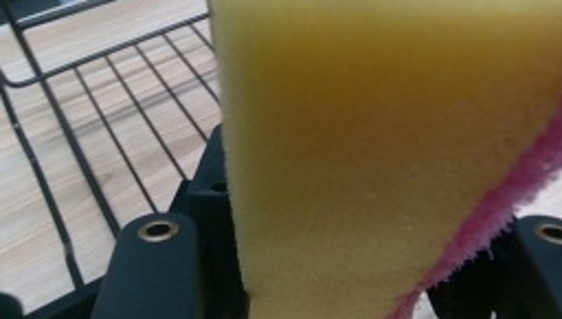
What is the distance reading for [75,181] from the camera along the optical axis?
25.1 centimetres

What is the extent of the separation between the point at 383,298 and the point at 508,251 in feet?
0.071

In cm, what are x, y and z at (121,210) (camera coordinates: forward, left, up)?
(23.9, 7.9, -2.5)

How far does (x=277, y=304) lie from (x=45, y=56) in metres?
0.300

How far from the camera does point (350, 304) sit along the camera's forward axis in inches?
2.93

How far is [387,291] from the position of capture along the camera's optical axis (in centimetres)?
7.0

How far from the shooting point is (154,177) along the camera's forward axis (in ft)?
0.827

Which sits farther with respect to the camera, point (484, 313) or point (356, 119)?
point (484, 313)

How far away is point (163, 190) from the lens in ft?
0.809

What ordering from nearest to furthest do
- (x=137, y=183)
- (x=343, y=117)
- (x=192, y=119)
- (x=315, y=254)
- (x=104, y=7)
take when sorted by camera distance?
(x=343, y=117) < (x=315, y=254) < (x=137, y=183) < (x=192, y=119) < (x=104, y=7)

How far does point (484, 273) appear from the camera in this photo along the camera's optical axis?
81 mm

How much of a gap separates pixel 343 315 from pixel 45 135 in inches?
9.60

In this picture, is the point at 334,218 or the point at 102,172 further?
the point at 102,172

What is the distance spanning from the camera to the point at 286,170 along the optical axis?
48 millimetres

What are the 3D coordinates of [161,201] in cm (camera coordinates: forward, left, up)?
(24.3, 6.0, -2.1)

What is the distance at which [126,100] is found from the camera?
0.288 meters

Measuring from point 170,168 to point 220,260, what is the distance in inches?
7.27

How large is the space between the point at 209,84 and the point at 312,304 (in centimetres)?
23.7

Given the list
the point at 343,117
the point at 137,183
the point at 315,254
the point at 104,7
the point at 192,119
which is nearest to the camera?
the point at 343,117

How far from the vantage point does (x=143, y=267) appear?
0.065 meters

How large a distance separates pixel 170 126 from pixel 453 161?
244mm

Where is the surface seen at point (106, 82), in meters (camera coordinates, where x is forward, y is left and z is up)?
(0.298, 0.110, 0.049)

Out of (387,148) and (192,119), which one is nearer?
(387,148)
